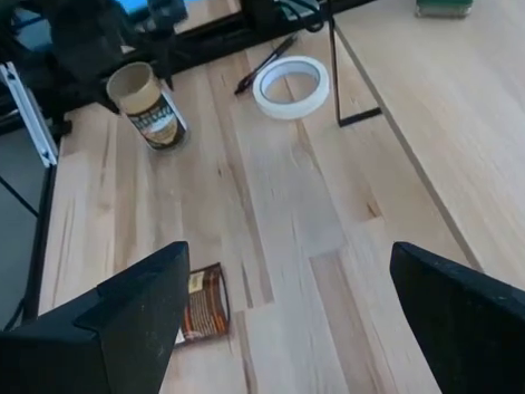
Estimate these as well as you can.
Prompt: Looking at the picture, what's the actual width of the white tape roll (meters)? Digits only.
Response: 0.101

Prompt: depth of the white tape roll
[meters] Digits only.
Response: 0.501

